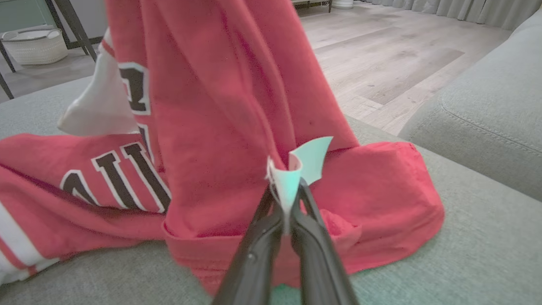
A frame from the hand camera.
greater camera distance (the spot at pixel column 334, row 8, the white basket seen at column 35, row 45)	The spot at pixel column 334, row 8.
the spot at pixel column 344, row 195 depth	5.4 inches.
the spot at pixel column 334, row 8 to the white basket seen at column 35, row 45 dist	105.8 inches.
